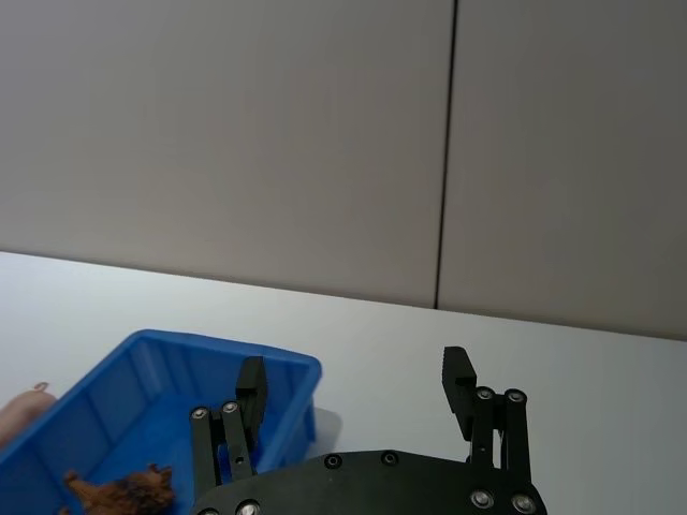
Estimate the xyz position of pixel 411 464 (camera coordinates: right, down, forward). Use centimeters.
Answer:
(1.8, 5.4, 11.0)

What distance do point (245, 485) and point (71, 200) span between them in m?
0.613

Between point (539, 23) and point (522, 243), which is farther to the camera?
point (522, 243)

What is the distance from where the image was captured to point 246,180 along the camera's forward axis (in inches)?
19.57

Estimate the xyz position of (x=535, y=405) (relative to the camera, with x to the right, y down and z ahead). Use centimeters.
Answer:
(16.9, 12.9, 36.7)

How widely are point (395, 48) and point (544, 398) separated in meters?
0.345

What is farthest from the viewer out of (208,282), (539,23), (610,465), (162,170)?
(208,282)

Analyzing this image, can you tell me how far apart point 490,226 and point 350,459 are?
37.0cm

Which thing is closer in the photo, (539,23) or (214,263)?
(539,23)

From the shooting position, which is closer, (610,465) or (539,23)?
(610,465)

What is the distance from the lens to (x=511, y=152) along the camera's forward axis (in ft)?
1.313

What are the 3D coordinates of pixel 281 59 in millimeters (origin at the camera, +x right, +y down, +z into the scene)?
(-60, -200, 423)

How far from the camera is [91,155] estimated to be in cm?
54.4

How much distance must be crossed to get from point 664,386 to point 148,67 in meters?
0.611

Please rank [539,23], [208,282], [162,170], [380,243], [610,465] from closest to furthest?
1. [610,465]
2. [539,23]
3. [380,243]
4. [162,170]
5. [208,282]

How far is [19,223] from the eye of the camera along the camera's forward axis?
63.9 centimetres

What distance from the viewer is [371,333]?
0.461m

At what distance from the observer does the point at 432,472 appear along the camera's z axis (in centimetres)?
10.7

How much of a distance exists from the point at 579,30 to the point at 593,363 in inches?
11.79

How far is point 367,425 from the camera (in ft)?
1.172

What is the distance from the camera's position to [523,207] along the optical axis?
1.377ft

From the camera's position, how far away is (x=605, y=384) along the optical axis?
15.10 inches

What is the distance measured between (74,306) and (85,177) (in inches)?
6.80
